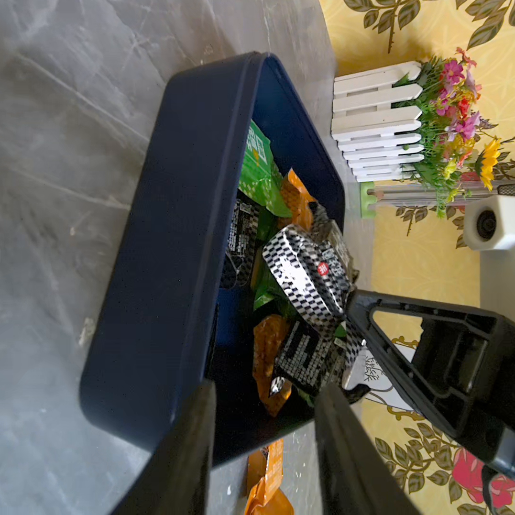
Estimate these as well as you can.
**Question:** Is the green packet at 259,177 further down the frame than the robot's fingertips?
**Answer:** no

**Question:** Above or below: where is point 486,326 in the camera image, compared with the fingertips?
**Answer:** above

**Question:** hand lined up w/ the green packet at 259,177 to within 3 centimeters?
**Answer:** yes

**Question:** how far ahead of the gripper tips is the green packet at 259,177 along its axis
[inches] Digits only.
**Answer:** 6

